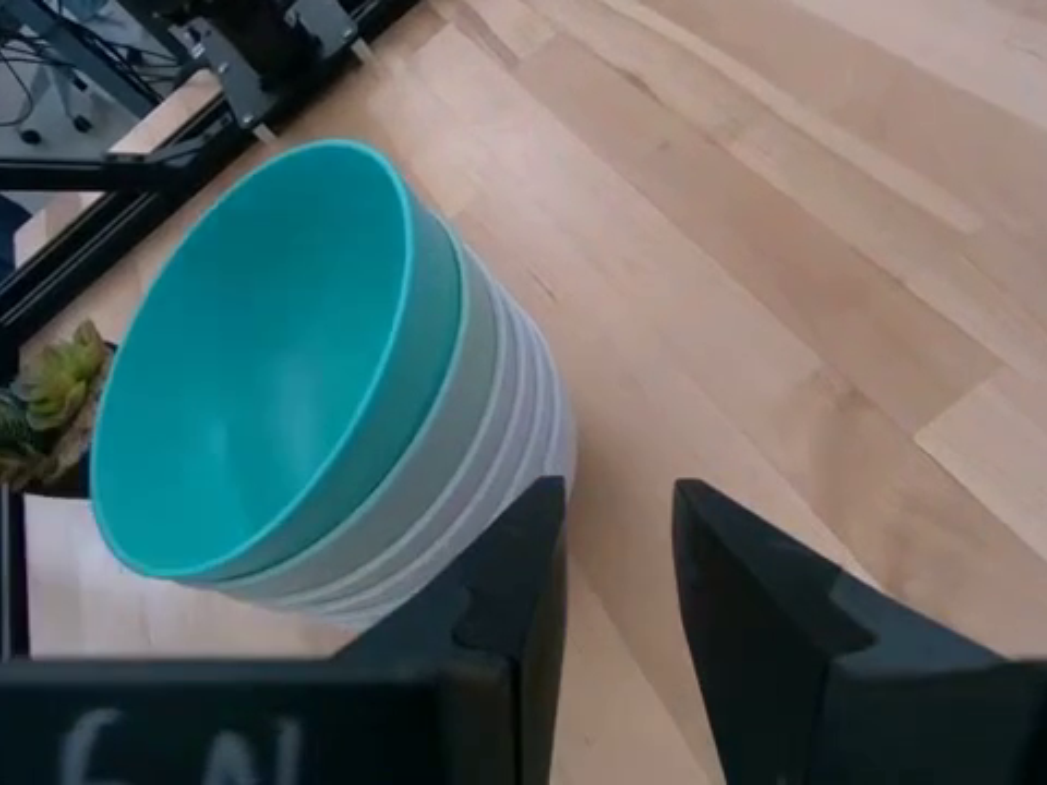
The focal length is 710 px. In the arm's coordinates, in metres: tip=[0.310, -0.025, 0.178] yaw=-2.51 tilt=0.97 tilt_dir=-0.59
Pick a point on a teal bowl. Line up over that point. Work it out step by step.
Teal bowl: at (284, 356)
Spot straight below the gripper: (821, 670)
Gap right in the image ≈ -0.162 m
Gap up in the image ≈ 0.109 m
Image right, in the arm's axes = (cos(yaw), sin(yaw)) = (cos(-2.51), sin(-2.51)) = (-0.807, -0.590)
Image up, in the arm's axes = (-sin(yaw), cos(yaw)) = (0.590, -0.807)
Move = gap right × image right + gap up × image up = -0.162 × (-0.807, -0.590) + 0.109 × (0.590, -0.807) = (0.195, 0.008) m
Goal = tip + move = (0.310, -0.025) + (0.195, 0.008) = (0.505, -0.017) m
Length of the move = √(0.195² + 0.008²) = 0.195 m
Lined up before moving (within 0.02 m)? 0.195 ≥ 0.02, so no
